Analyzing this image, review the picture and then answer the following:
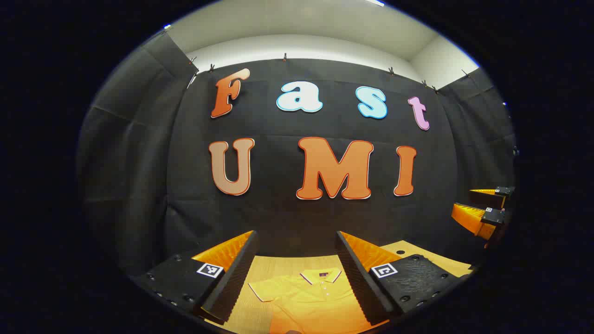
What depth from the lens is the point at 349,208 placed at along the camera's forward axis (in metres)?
0.726

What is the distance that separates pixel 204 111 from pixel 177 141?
0.940 ft

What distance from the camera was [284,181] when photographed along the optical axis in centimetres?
72.4

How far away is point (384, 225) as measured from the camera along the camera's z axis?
0.732 metres

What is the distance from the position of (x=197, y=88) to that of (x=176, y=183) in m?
0.805

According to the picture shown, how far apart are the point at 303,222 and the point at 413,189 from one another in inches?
29.96

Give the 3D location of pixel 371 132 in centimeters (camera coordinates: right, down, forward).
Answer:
(44.2, -24.4, 75.5)

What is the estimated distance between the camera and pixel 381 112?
0.762 m

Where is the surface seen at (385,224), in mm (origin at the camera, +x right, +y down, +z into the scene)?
(550, 378, 733)

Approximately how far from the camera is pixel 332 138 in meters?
0.744

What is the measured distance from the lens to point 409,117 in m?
0.774

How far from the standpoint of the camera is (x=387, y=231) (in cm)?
73.1

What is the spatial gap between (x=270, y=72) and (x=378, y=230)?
134.0 cm

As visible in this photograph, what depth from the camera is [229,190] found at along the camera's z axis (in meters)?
0.716
